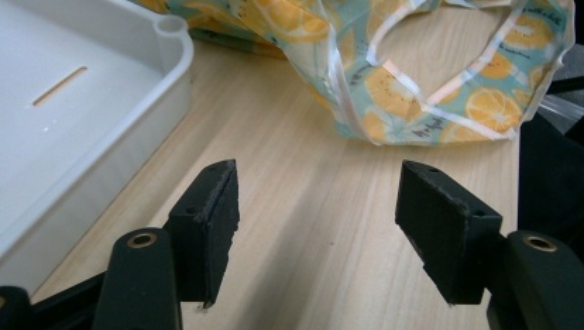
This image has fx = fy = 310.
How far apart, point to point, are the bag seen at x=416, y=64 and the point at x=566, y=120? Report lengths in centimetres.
138.3
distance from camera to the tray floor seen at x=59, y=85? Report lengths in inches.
6.7
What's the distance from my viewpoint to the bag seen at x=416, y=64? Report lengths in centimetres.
23.0
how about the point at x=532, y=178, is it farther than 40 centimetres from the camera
Nope
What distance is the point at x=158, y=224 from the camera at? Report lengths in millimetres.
143
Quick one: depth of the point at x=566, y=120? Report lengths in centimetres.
119.5
